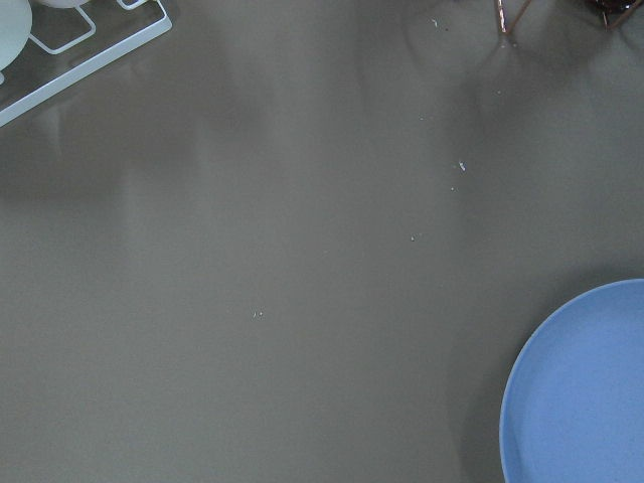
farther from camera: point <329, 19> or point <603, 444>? Point <329, 19>.
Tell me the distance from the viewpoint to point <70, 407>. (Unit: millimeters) About 354mm.
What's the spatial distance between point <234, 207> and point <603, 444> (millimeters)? About 329mm.
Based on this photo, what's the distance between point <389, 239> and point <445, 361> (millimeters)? About 101mm.
